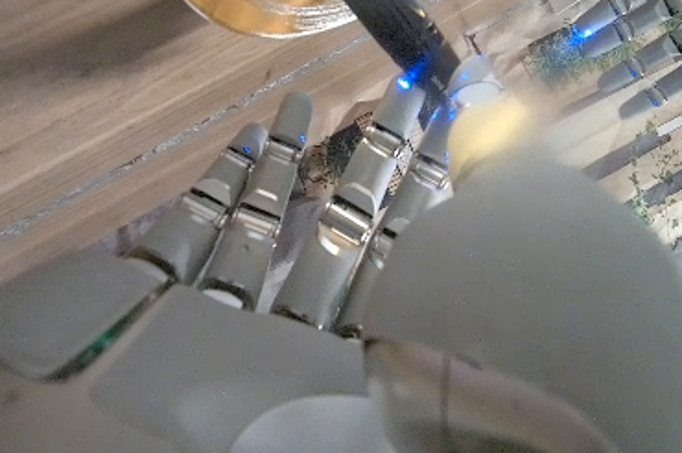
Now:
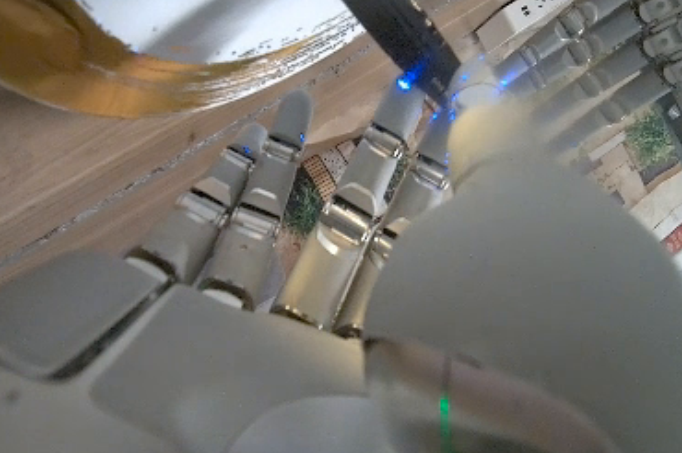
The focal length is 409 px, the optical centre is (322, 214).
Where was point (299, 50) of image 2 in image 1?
out of view
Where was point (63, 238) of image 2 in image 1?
[142, 168]
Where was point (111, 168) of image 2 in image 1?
[197, 97]
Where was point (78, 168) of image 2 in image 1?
[172, 92]
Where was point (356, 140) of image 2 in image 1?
hidden
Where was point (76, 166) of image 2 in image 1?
[172, 90]
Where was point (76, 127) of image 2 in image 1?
[183, 46]
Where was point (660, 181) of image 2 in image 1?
out of view
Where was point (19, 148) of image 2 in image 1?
[135, 61]
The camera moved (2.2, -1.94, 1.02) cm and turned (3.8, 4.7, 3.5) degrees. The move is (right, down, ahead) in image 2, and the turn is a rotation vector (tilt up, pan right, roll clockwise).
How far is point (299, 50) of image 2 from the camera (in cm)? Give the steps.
Same point in image 1: out of view, so can't triangulate
Estimated depth: about 21.8 cm
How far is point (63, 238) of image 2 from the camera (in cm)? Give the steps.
Same point in image 1: (142, 168)
Lens distortion: small
Corrected for the turn = (142, 168) rotated by (-3.8, -4.7, -3.5) degrees = (100, 206)
Shift in x = 100 - 63 = 37 px
Pixels from centre = 100 - 322 = -222 px
Depth = (focal length * move right - pixels from centre * move ahead) / shift = (409 * 2.2 - (-222) * 1.02) / 37 = (899.8 - (-226.44)) / 37 = 1126.24 / 37 = 30.4 cm
